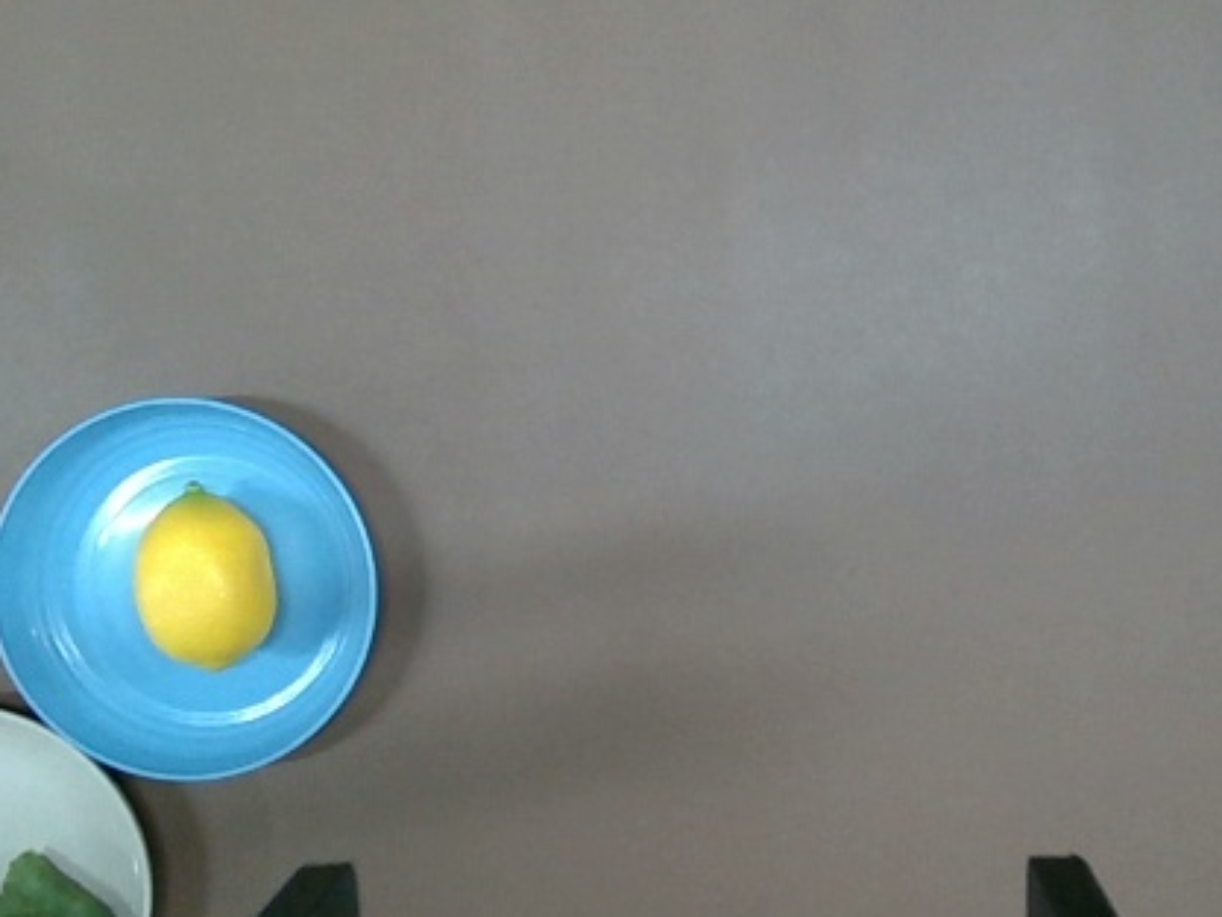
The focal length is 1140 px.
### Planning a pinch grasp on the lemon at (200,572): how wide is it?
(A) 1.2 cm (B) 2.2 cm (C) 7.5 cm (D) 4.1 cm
(C)

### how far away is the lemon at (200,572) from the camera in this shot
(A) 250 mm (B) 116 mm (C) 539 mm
(C)

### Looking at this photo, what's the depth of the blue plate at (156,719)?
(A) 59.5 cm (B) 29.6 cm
(A)

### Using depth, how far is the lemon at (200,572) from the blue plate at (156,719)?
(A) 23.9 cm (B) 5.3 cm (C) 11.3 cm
(C)

